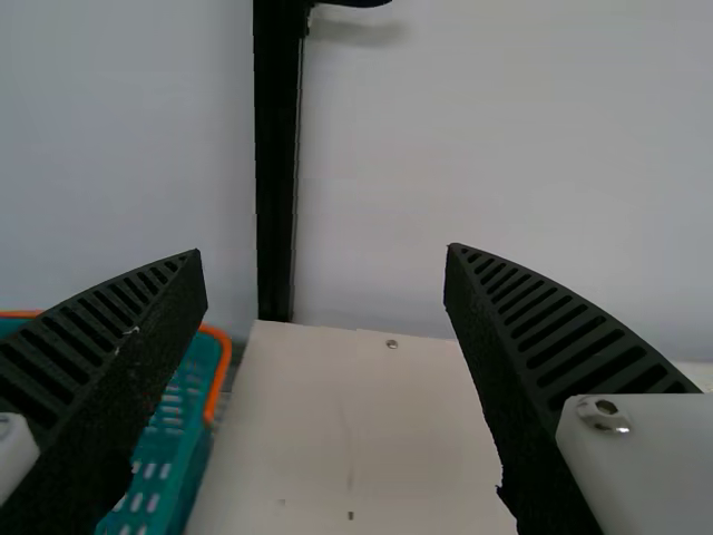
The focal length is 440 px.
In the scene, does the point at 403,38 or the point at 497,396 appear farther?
the point at 403,38

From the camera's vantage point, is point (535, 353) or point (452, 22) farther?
point (452, 22)

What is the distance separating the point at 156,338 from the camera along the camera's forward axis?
10.3 cm

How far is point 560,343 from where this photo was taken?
0.287 ft

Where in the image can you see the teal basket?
(166, 457)

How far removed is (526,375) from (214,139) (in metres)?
0.444

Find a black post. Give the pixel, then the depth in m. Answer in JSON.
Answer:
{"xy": [277, 168], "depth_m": 0.452}

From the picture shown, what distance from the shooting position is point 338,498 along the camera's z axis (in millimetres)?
382

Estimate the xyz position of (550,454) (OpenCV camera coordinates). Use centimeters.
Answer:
(3.2, 3.2, 7.1)

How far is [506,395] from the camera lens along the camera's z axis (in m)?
0.090

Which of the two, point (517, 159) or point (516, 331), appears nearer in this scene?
point (516, 331)

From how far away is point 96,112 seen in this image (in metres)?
0.444

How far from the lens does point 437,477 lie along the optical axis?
1.352 ft

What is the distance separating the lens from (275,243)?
48.7 centimetres

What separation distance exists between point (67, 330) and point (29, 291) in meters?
0.603

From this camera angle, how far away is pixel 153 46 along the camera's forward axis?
1.343 feet

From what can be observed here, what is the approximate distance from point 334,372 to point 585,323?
0.425 m

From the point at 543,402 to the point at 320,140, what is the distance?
0.430m

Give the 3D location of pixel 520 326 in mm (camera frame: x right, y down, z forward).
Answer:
(36, 14, 94)
